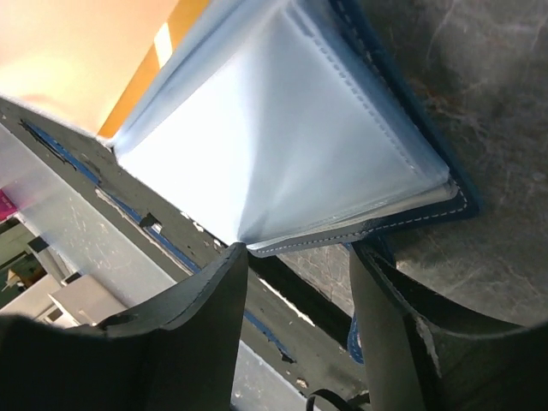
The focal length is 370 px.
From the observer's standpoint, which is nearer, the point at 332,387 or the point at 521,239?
the point at 521,239

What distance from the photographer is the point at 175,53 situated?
9.8cm

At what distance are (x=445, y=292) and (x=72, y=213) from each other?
427mm

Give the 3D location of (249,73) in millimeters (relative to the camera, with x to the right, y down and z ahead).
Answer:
(-6, -32, 90)

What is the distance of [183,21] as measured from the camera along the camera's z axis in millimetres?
91

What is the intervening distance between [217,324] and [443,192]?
0.230ft

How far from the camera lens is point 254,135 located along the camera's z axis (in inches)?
4.14

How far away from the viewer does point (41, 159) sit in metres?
0.371

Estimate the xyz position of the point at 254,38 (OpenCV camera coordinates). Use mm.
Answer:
(-4, -37, 83)

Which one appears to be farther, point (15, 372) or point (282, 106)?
point (282, 106)

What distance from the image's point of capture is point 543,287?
0.343 ft

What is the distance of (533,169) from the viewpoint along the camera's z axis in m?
0.088

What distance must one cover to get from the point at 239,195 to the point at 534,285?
0.322ft

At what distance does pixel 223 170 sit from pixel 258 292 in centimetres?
13.9

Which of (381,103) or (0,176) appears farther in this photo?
(0,176)

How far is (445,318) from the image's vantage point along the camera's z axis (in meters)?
0.070

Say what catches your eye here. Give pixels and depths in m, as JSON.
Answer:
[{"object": "gold card", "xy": [156, 60], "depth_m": 0.102}, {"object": "card holder", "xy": [310, 145], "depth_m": 0.101}]

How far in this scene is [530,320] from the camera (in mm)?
115
